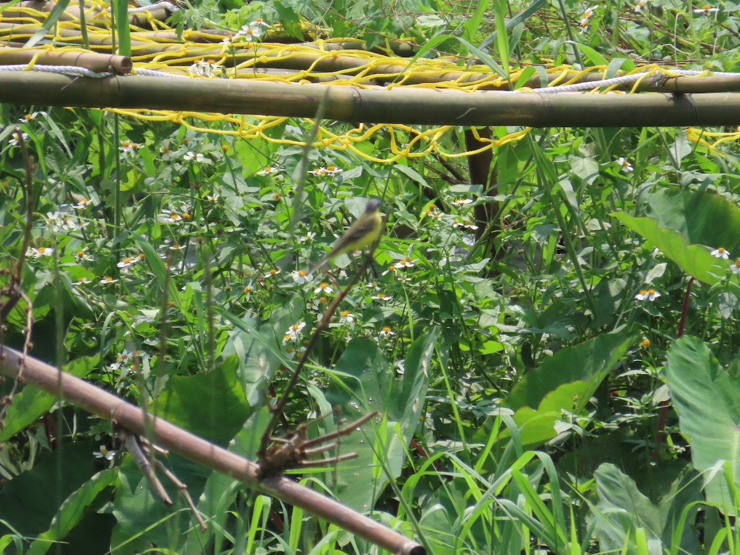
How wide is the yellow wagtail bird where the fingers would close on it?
I'd put it at 0.04 metres.
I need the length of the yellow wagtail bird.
Probably 0.15 metres.
